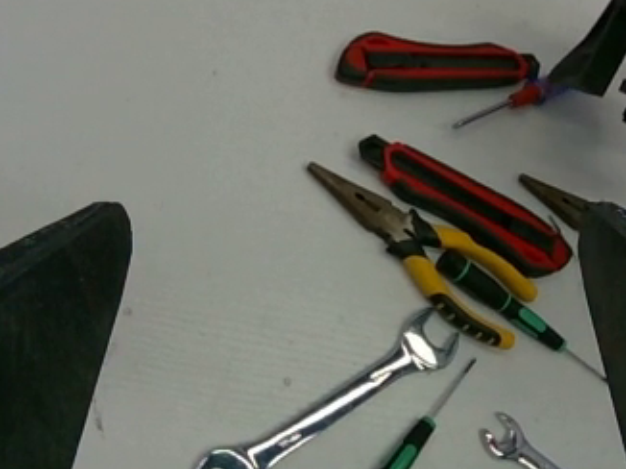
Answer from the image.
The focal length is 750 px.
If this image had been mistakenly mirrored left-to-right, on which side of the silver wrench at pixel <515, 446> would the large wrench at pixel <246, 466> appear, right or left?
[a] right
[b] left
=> [a]
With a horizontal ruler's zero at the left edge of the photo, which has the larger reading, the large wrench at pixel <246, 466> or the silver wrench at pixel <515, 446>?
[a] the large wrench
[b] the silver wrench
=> [b]
